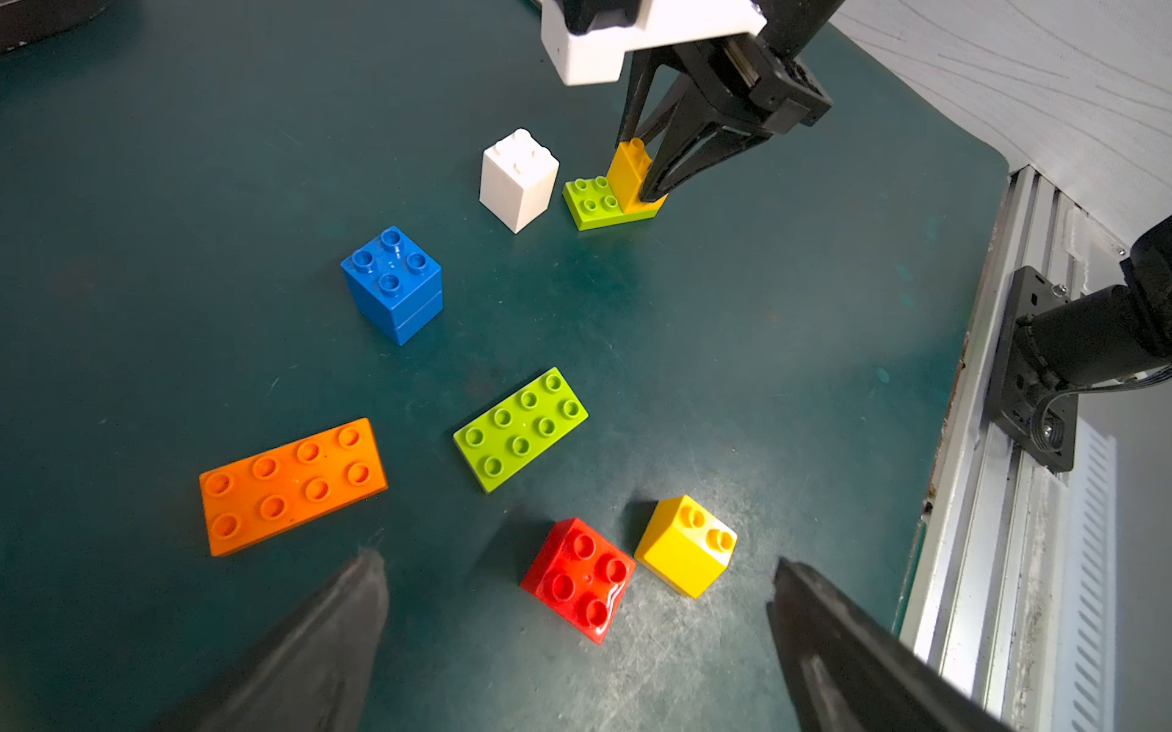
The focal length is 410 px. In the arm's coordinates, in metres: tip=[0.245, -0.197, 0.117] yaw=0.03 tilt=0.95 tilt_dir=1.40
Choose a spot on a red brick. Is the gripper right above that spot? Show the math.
Red brick: at (580, 587)
Where the gripper would land: (527, 578)
Offset right in the picture ≈ 0.019 m
Offset up in the picture ≈ -0.003 m
Picture right, in the arm's axes = (cos(yaw), sin(yaw)) = (cos(0.03), sin(0.03)) = (1.000, 0.030)
Picture up, in the arm's axes = (-sin(yaw), cos(yaw)) = (-0.030, 1.000)
Move = offset right × picture right + offset up × picture up = 0.019 × (1.000, 0.030) + (-0.003) × (-0.030, 1.000) = (0.019, -0.002) m
New position = tip + move = (0.245, -0.197) + (0.019, -0.002) = (0.264, -0.199) m
Length of the move = √(0.019² + (-0.002)²) = 0.019 m
Lined up (within 0.02 m)? 0.019 < 0.02, so yes
